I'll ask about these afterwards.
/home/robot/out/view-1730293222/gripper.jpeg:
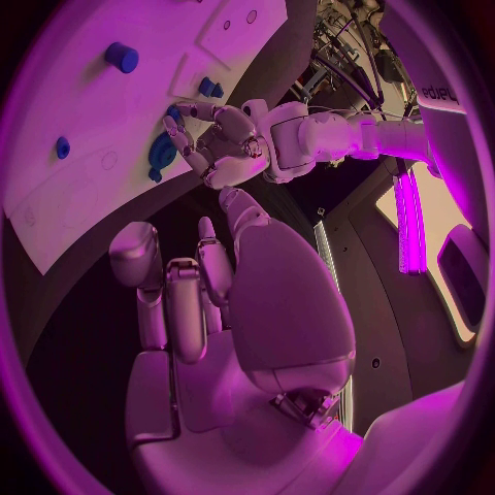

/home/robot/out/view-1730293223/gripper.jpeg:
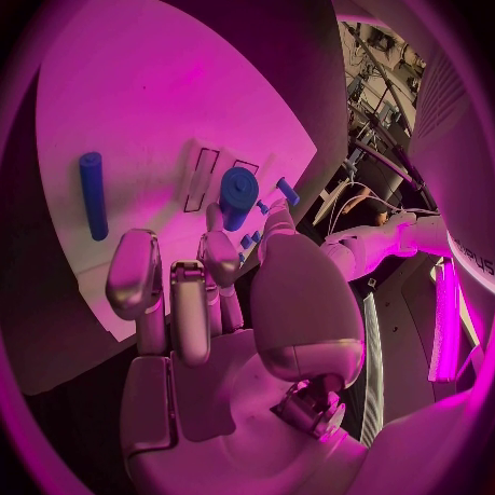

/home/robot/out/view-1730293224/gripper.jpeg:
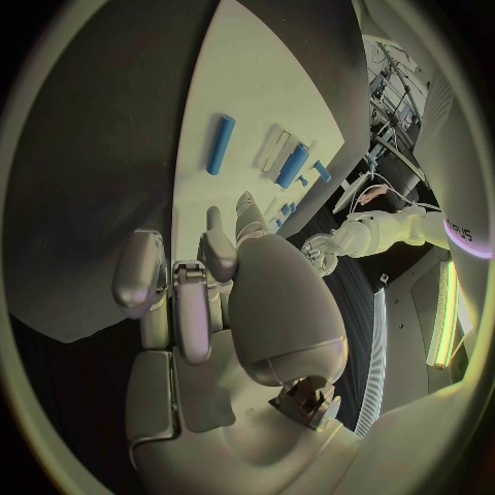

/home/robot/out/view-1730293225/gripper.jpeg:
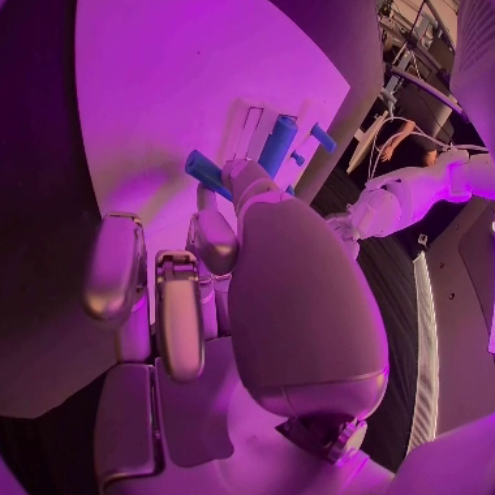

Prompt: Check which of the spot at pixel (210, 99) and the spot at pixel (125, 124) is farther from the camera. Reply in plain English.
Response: Farther: the spot at pixel (210, 99)

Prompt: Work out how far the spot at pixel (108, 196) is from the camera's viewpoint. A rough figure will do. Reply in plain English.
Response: 9 cm or so.

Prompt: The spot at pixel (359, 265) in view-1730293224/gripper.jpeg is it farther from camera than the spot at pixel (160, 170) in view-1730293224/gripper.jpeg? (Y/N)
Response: Y

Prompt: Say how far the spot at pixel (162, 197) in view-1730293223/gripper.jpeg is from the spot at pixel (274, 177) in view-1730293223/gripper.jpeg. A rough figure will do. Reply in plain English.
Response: That's roughly 18 cm.

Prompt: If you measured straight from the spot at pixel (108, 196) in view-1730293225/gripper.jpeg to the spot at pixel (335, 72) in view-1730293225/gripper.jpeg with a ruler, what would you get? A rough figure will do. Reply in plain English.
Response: I get 29 cm.

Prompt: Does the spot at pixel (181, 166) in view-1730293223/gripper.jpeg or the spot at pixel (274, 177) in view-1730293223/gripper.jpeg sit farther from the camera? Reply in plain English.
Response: The spot at pixel (274, 177) in view-1730293223/gripper.jpeg is deeper.

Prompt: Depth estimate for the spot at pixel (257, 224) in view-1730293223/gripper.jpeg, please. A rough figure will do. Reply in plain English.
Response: Somewhere near 31 cm.

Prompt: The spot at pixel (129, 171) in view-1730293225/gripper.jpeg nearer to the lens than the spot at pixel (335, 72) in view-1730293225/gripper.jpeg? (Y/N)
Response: Y

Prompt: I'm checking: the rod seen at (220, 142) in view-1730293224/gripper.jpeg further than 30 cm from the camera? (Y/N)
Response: N

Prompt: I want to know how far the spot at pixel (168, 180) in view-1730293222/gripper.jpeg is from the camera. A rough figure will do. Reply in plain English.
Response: I'd estimate 29 cm.

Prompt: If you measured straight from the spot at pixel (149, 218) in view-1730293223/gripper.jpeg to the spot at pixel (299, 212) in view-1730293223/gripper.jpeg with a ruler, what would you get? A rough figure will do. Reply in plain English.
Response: Just about 57 cm.

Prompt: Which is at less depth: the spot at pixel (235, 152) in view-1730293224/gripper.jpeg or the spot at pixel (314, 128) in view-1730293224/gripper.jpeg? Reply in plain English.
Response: It looks like the spot at pixel (235, 152) in view-1730293224/gripper.jpeg is nearer.

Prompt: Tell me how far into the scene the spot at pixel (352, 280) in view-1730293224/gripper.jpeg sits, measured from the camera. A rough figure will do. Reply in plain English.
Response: It's roughly 185 cm from the lens.

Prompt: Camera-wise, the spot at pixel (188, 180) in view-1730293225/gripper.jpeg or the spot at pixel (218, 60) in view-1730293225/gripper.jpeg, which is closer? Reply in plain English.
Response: The spot at pixel (218, 60) in view-1730293225/gripper.jpeg is closer to the camera.

